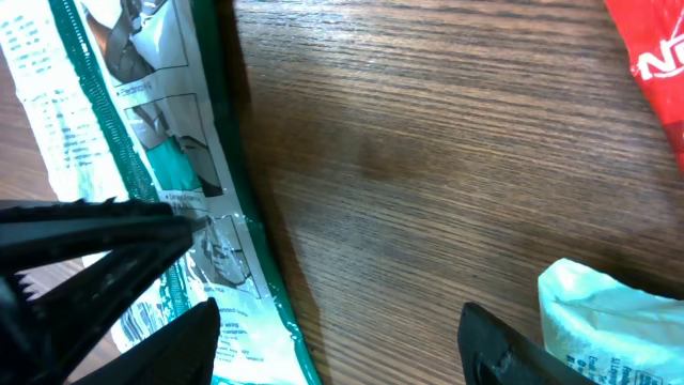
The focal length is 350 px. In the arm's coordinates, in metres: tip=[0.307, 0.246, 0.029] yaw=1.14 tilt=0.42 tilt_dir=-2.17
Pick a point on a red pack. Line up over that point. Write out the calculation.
Red pack: at (652, 59)
Going straight down, the gripper lands at: (382, 250)
Offset right in the picture ≈ 0.061 m
Offset up in the picture ≈ 0.066 m
Picture right, in the arm's axes = (cos(yaw), sin(yaw)) = (cos(1.14), sin(1.14)) = (0.418, 0.909)
Picture up, in the arm's axes = (-sin(yaw), cos(yaw)) = (-0.909, 0.418)
Move = offset right * picture right + offset up * picture up = 0.061 * (0.418, 0.909) + 0.066 * (-0.909, 0.418) = (-0.034, 0.083) m
New position = tip + move = (0.307, 0.246) + (-0.034, 0.083) = (0.273, 0.329) m
Length of the move = sqrt((-0.034)^2 + 0.083^2) = 0.090 m
Lined up before the move (within 0.02 m)? 0.090 >= 0.02, so no
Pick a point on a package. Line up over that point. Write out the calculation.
Package: at (160, 160)
Going straight down, the gripper lands at: (382, 250)
Offset right in the picture ≈ -0.094 m
Offset up in the picture ≈ 0.026 m
Picture right, in the arm's axes = (cos(yaw), sin(yaw)) = (cos(1.14), sin(1.14)) = (0.418, 0.909)
Picture up, in the arm's axes = (-sin(yaw), cos(yaw)) = (-0.909, 0.418)
Move = offset right * picture right + offset up * picture up = -0.094 * (0.418, 0.909) + 0.026 * (-0.909, 0.418) = (-0.063, -0.075) m
New position = tip + move = (0.307, 0.246) + (-0.063, -0.075) = (0.244, 0.171) m
Length of the move = sqrt((-0.063)^2 + (-0.075)^2) = 0.098 m
Lined up before the move (within 0.02 m)? 0.098 >= 0.02, so no
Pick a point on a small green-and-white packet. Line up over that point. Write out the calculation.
Small green-and-white packet: at (609, 310)
Going straight down, the gripper lands at: (382, 250)
Offset right in the picture ≈ 0.065 m
Offset up in the picture ≈ 0.007 m, after correcting for the viewing angle (in raw pixels, the point is below the landing spot)
Picture right, in the arm's axes = (cos(yaw), sin(yaw)) = (cos(1.14), sin(1.14)) = (0.418, 0.909)
Picture up, in the arm's axes = (-sin(yaw), cos(yaw)) = (-0.909, 0.418)
Move = offset right * picture right + offset up * picture up = 0.065 * (0.418, 0.909) + 0.007 * (-0.909, 0.418) = (0.021, 0.062) m
New position = tip + move = (0.307, 0.246) + (0.021, 0.062) = (0.328, 0.308) m
Length of the move = sqrt(0.021^2 + 0.062^2) = 0.065 m
Lined up before the move (within 0.02 m)? 0.065 >= 0.02, so no
